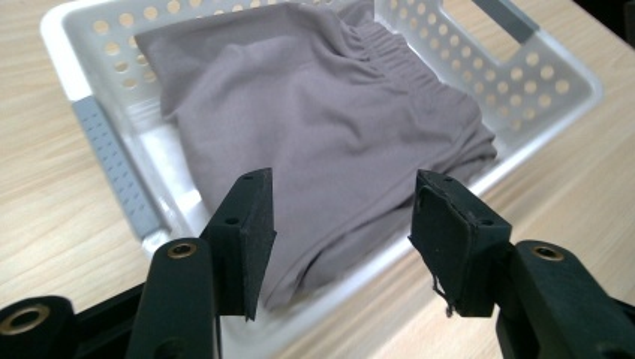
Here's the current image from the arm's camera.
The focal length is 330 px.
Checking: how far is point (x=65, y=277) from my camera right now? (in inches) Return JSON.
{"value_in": 7.7}
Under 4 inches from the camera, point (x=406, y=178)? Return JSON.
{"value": false}
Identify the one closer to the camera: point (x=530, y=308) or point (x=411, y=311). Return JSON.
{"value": "point (x=530, y=308)"}
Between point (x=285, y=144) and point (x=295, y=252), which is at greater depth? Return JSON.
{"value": "point (x=285, y=144)"}
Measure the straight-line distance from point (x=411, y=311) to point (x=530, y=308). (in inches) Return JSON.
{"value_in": 6.9}
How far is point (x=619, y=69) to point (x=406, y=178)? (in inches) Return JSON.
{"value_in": 14.3}
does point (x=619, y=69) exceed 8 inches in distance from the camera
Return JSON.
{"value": true}
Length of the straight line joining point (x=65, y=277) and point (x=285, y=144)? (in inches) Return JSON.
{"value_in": 6.3}
